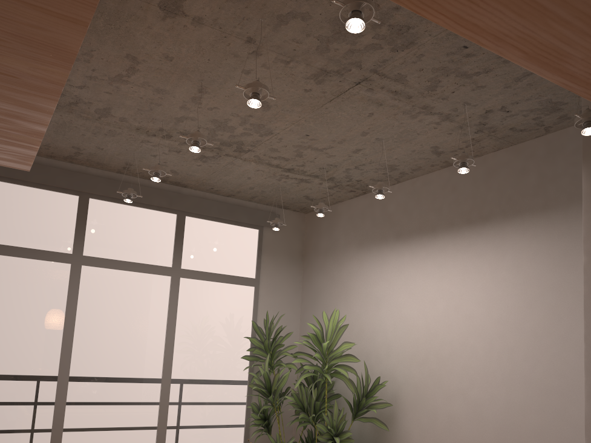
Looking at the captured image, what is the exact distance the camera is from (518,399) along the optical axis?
149 inches

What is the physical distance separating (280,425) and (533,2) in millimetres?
5452

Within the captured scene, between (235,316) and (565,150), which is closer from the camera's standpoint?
(565,150)

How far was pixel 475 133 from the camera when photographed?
4.11 m

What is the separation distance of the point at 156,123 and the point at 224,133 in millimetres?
540

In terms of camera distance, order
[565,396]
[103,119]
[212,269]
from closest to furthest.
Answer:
[565,396], [103,119], [212,269]

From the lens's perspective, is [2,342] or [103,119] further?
[2,342]

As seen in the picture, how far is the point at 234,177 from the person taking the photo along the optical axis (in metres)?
5.52

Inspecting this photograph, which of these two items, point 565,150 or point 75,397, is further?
point 75,397

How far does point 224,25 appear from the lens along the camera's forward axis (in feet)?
9.73

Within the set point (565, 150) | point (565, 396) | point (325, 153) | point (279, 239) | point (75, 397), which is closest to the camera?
point (565, 396)

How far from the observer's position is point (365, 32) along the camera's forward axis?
296 cm

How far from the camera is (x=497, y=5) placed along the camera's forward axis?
1710mm

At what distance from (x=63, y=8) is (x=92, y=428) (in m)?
4.56

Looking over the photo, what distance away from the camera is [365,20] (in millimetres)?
2156

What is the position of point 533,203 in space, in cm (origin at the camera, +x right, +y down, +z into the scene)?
(178, -13, 403)

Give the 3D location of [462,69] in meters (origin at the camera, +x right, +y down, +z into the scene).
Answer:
(0.98, -0.89, 3.25)

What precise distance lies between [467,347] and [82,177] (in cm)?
397

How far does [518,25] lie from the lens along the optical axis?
1.80 meters

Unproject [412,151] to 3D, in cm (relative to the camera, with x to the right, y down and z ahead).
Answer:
(97, -58, 454)

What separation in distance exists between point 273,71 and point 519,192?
212 centimetres

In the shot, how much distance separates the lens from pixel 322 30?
296 cm

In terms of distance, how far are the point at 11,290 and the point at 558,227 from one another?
4.67 metres
